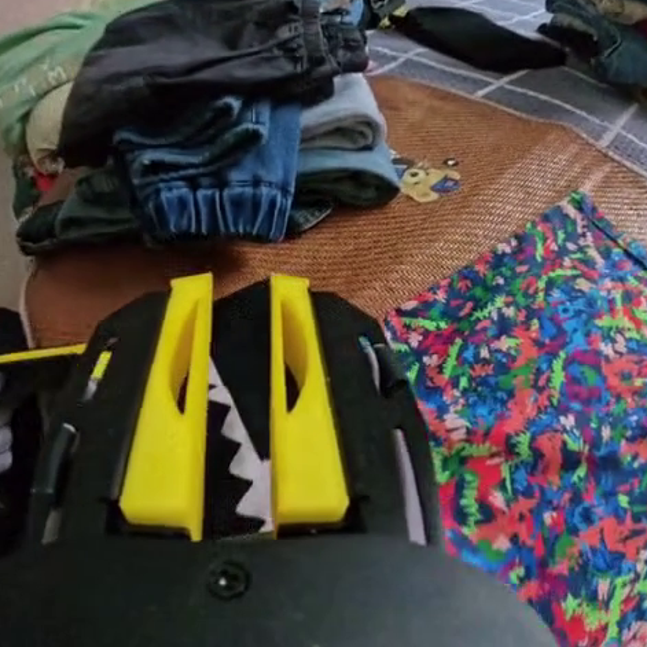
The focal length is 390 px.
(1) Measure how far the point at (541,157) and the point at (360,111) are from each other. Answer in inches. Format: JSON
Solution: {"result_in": 9.5}
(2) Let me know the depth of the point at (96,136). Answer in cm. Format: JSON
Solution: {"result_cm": 29.2}
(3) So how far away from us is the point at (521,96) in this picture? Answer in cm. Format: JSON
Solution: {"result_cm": 50.0}
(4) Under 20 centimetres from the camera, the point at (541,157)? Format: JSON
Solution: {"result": false}
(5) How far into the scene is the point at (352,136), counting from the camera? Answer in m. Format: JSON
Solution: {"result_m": 0.372}
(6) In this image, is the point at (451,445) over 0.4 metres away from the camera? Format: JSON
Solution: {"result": false}
